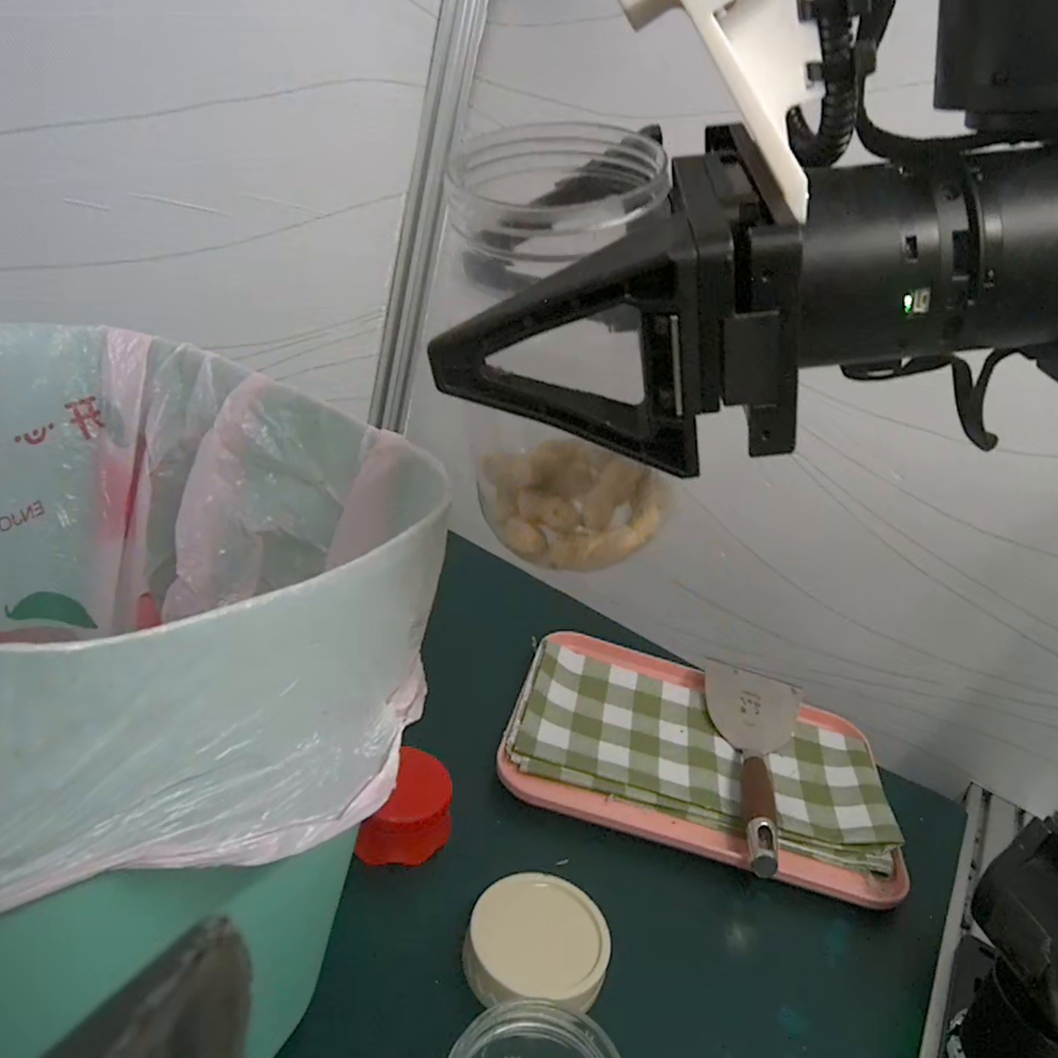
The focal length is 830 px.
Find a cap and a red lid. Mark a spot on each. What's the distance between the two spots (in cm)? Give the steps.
Cap: at (535, 926), depth ≈ 45.1 cm
Red lid: at (405, 834), depth ≈ 47.4 cm
Offset in the image plane ≈ 8.7 cm
Depth offset = 47.4 - 45.1 = 2.3 cm
Total distance = √(offset in the image plane² + depth offset²) = √(8.7² + 2.3²) = 9.0 cm
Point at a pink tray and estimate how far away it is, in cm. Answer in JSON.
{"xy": [584, 803], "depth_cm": 56.7}
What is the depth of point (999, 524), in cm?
70.7
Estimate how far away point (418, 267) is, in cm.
92.9
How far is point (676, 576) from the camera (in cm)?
85.6
